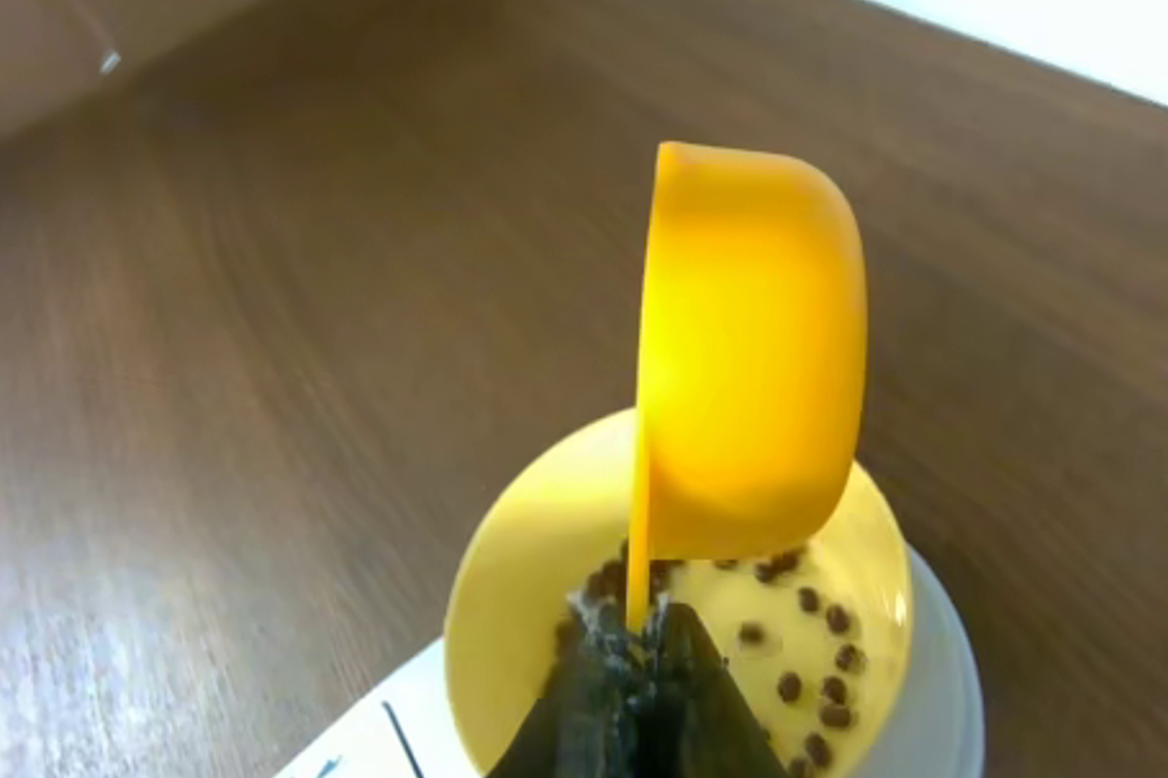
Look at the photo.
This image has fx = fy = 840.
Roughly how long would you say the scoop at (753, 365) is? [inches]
Around 2.1in.
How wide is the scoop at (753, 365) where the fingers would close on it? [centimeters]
Around 2.8cm.
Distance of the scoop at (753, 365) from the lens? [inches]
Around 3.9in.
